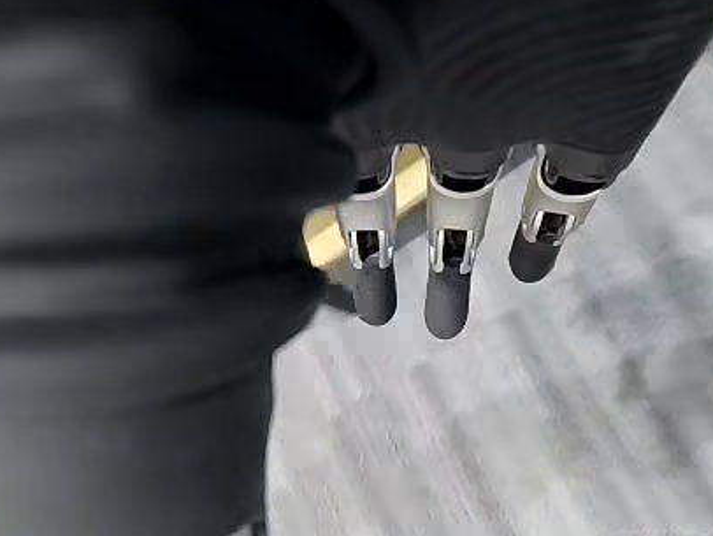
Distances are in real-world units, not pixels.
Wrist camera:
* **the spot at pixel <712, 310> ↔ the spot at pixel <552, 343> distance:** 15.3 cm.
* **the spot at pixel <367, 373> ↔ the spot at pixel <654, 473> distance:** 33.8 cm.
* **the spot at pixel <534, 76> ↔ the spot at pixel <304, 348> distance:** 65.7 cm.
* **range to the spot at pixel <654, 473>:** 46.6 cm.
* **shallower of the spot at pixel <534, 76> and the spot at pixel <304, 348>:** The spot at pixel <534, 76>.
